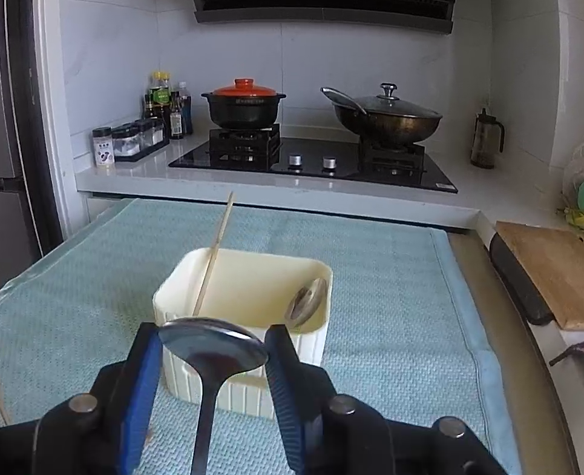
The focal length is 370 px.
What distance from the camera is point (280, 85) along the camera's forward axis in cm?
126.8

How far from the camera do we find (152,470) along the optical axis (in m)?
0.28

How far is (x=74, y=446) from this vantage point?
0.171 ft

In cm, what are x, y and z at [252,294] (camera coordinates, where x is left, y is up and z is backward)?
(4.5, -6.5, -41.9)

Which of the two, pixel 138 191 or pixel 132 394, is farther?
pixel 138 191

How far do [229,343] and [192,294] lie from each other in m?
0.30

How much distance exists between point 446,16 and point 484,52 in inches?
8.52

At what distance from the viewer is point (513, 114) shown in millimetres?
978

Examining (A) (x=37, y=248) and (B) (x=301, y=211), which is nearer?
(B) (x=301, y=211)

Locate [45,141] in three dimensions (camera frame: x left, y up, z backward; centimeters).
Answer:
(61.8, 25.1, -77.4)

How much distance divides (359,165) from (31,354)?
2.942ft

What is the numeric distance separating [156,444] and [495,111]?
4.375ft

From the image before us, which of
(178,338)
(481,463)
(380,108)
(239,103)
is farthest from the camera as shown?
(239,103)

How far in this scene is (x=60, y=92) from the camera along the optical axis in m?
0.76

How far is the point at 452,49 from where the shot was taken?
1.12 m

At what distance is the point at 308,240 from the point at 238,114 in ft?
1.59

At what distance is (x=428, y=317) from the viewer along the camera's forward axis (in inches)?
20.90

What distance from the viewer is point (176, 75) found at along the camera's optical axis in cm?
128.4

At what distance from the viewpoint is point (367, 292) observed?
58.2 cm

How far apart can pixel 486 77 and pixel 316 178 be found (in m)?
0.83

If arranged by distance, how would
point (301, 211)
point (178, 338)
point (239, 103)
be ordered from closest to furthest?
point (178, 338) < point (301, 211) < point (239, 103)

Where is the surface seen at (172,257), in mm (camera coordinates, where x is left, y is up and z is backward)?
(210, -37, -635)
